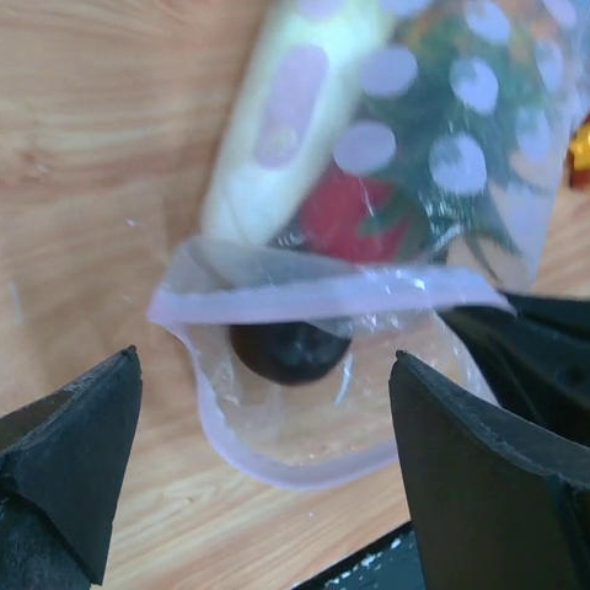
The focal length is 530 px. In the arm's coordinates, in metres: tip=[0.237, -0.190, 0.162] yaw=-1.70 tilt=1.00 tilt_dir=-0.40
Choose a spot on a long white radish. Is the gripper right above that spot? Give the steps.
Long white radish: at (280, 111)
Where the gripper would land: (155, 345)
Error right in the image ≈ 0.042 m
Error up in the image ≈ 0.112 m
Image right, in the arm's axes = (cos(yaw), sin(yaw)) = (cos(-1.70), sin(-1.70)) = (-0.129, -0.992)
Image up, in the arm's axes = (-sin(yaw), cos(yaw)) = (0.992, -0.129)
Move = error right × image right + error up × image up = 0.042 × (-0.129, -0.992) + 0.112 × (0.992, -0.129) = (0.106, -0.056) m
Goal = tip + move = (0.237, -0.190) + (0.106, -0.056) = (0.343, -0.246) m
Distance to move = √(0.106² + (-0.056)²) = 0.120 m
Lined up (within 0.02 m)? 0.120 ≥ 0.02, so no
